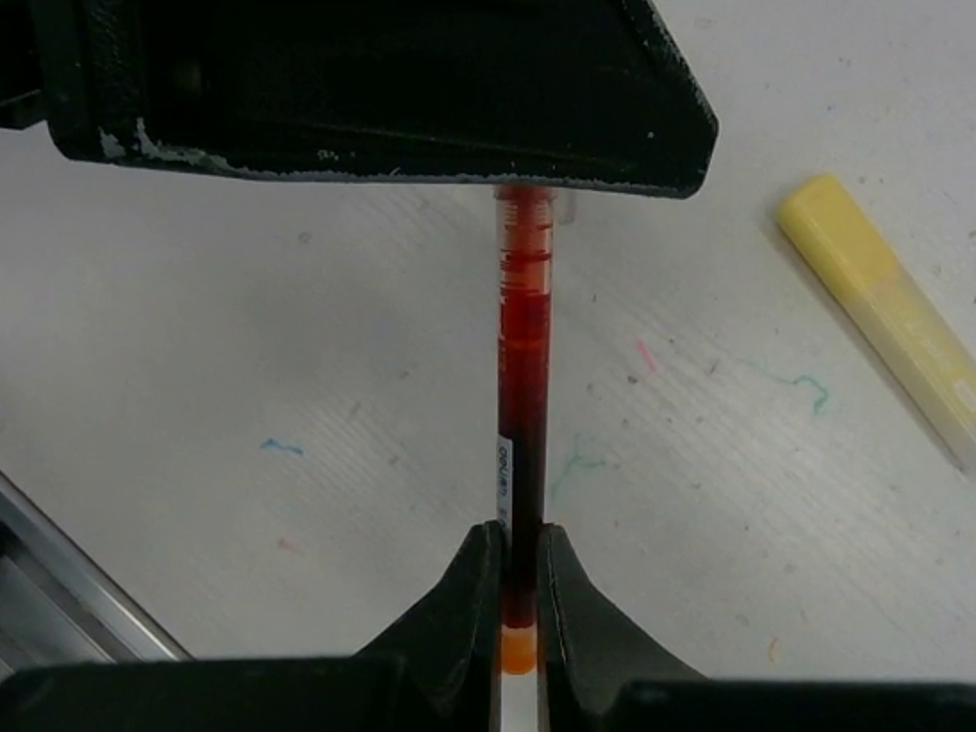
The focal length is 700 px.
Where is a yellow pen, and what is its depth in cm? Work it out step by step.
Position in the image: (825, 224)
Edges: (875, 346), (930, 304)
Size in pixels = √((930 − 875)² + (346 − 304)²) = 69 px
Real size ≈ 2.2 cm
Distance from the camera = focal length × real size / size in pixels = 700 × 2.2 / 69 = 22.3 cm
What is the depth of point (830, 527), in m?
0.251
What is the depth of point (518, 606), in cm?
14.1
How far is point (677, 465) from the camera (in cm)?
25.5
